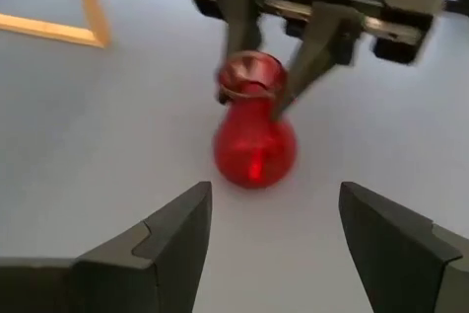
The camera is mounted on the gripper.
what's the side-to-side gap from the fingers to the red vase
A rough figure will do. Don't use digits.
Four millimetres left.
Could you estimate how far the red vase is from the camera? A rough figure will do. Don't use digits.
Two hundred five millimetres.
